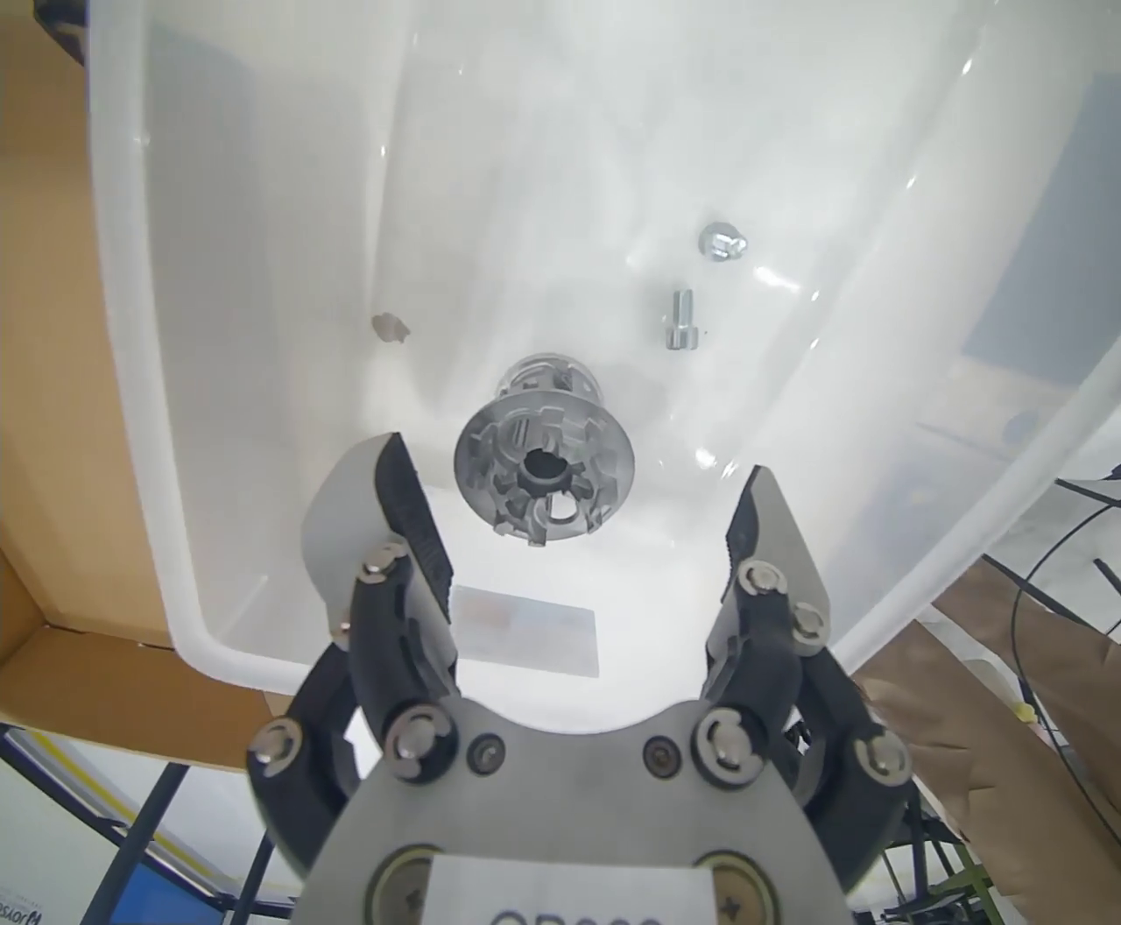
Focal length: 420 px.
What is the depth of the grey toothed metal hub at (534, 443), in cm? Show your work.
Physical size ≈ 5.1 cm
Edges: (492, 401), (608, 517)
Size in the image = sqrt((608 - 492)^2 + (517 - 401)^2) = 164 px
Distance = focal length * physical size / size in the image = 420 * 5.1 / 164 = 13.1 cm
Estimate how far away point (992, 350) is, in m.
0.15
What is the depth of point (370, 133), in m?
0.13
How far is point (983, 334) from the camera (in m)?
0.15
